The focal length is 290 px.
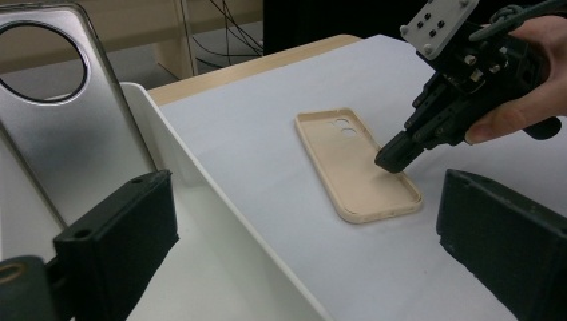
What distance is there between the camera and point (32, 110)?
194 millimetres

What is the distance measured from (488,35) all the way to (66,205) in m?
0.318

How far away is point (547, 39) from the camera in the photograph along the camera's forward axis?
8.06 inches

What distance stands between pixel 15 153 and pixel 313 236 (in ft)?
0.727

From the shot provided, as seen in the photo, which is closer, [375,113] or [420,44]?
[420,44]

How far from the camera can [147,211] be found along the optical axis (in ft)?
0.253

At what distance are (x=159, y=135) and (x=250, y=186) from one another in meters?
0.098

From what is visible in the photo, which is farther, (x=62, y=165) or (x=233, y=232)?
(x=62, y=165)

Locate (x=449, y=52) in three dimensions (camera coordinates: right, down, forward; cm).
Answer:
(11.7, -7.4, 19.9)

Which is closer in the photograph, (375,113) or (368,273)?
(368,273)

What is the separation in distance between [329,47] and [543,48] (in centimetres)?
46.0

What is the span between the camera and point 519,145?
34.8 cm

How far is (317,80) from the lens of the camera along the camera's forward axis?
18.10 inches

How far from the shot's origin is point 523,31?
21.5 centimetres

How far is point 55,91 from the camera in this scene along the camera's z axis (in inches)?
67.72

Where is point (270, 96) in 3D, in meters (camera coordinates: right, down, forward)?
(-0.016, -0.091, 0.418)

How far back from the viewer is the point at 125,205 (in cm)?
7.0

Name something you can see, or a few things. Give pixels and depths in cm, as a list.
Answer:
- beige soft phone case [357,163]: 31.5 cm
